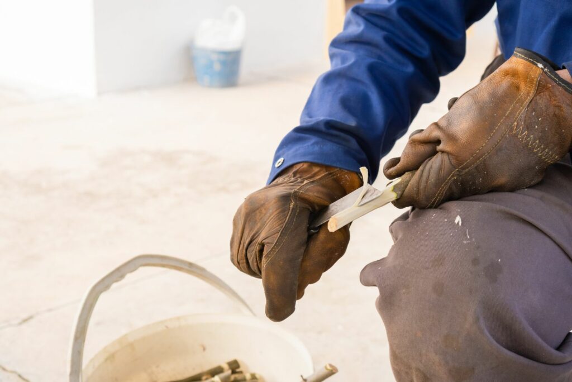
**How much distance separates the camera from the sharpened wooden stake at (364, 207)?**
98.8 centimeters

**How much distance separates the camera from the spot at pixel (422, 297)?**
92.3 centimeters

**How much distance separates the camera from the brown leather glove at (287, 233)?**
102.5 centimeters

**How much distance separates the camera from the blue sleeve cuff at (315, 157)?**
109.3 centimeters

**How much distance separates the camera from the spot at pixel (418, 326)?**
92.2 centimeters

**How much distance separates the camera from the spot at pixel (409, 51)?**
117.9 centimeters

